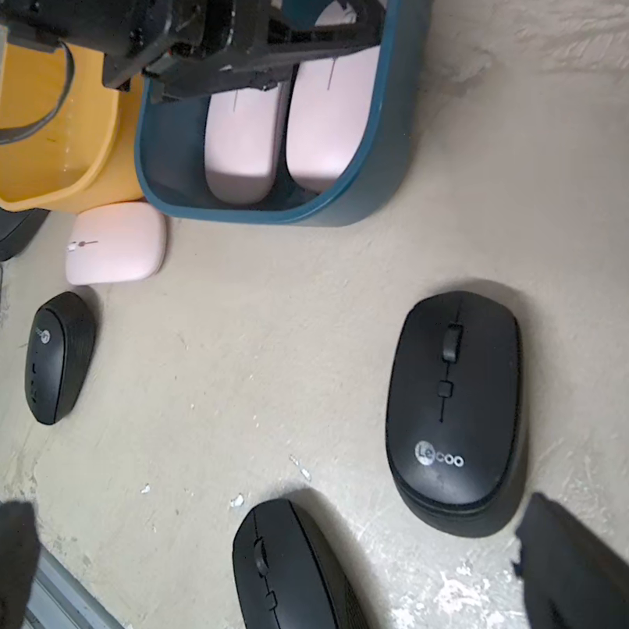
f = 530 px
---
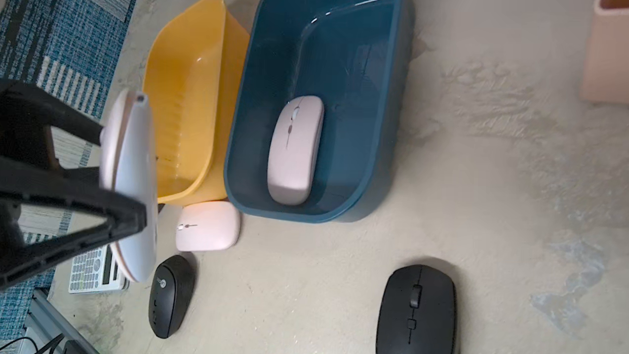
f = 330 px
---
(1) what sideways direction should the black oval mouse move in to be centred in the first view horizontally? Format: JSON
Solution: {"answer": "right"}
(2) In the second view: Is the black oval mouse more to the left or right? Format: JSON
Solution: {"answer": "left"}
